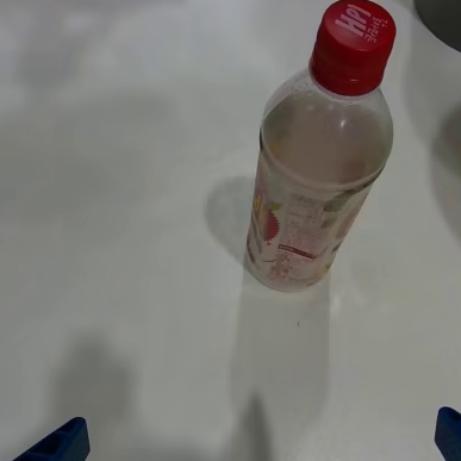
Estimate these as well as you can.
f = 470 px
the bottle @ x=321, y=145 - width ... 0.064m
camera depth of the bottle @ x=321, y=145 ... 0.213m
